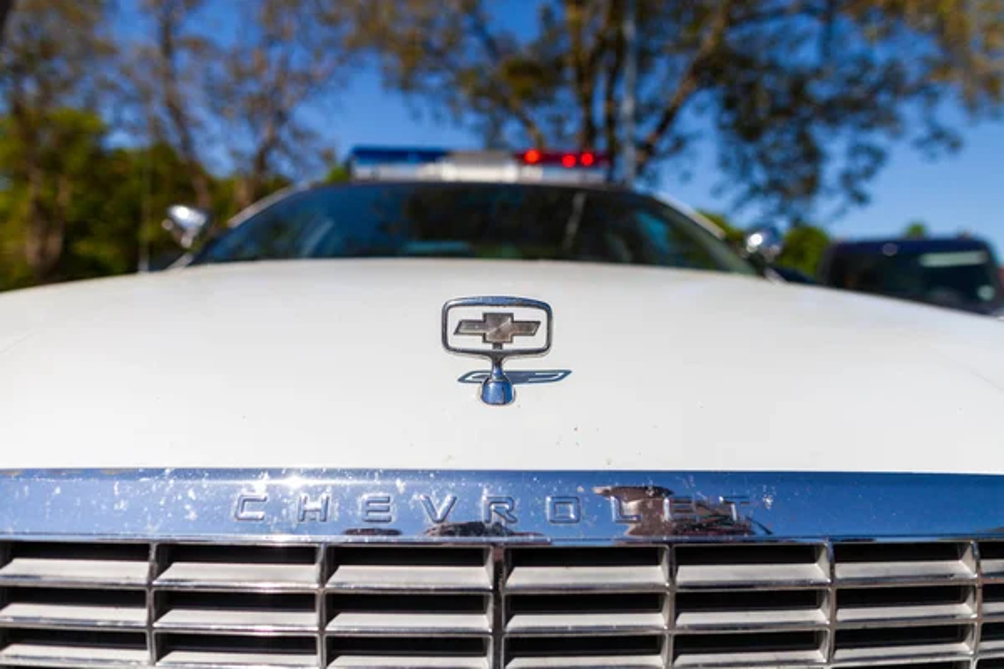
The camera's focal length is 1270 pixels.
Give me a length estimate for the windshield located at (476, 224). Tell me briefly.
I'd put the windshield located at (476, 224) at 1.52 metres.
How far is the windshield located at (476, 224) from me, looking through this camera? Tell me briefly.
Its depth is about 3.56 metres.
